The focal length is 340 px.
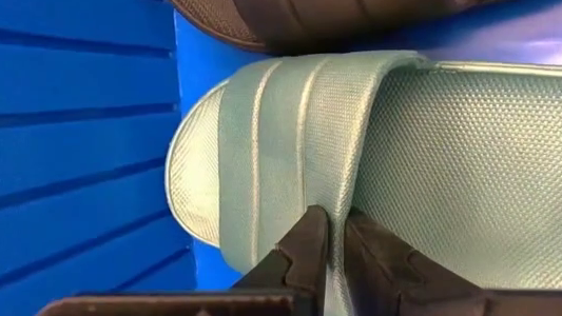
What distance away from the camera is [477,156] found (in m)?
0.116

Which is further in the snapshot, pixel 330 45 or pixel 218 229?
pixel 218 229

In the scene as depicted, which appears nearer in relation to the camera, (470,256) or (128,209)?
(470,256)

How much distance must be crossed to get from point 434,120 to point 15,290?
18.4 cm

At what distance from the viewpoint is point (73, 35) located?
0.164 meters

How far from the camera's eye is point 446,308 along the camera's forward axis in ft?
0.133

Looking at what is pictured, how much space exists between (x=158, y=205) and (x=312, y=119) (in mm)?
139

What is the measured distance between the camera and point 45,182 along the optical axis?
157 millimetres

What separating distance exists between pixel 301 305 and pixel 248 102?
0.110 m

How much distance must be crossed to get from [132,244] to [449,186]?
0.169 metres

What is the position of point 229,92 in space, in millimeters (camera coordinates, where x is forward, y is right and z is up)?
(150, -22, 29)

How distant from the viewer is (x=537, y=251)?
0.367ft

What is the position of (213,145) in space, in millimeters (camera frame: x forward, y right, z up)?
(178, -34, 6)

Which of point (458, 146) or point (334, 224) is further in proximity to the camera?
point (458, 146)

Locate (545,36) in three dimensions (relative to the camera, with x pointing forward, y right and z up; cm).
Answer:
(11.8, 9.6, 4.4)

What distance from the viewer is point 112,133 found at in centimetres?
18.4

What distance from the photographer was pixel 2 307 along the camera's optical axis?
0.146 metres

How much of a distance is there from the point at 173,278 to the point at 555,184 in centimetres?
21.2

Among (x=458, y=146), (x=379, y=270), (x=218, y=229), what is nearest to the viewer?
(x=379, y=270)

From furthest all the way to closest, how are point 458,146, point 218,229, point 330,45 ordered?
point 218,229, point 330,45, point 458,146

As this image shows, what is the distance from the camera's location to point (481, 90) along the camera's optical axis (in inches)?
4.40

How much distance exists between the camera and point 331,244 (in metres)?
0.097

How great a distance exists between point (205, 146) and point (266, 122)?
0.200 ft
